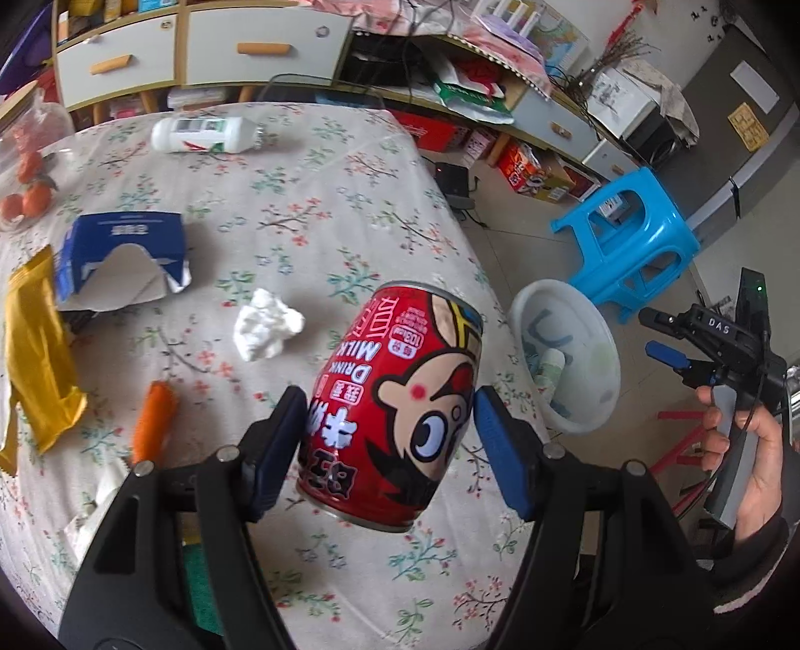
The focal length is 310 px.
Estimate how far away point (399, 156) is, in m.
0.32
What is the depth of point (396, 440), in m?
0.08
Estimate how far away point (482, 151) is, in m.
0.99
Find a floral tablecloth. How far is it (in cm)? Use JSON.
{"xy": [319, 210], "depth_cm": 24.8}
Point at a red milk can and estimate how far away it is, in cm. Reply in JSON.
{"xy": [396, 405], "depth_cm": 8.8}
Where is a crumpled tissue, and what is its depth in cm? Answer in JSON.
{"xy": [267, 326], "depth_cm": 17.5}
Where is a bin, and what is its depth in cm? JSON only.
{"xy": [607, 350], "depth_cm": 33.5}
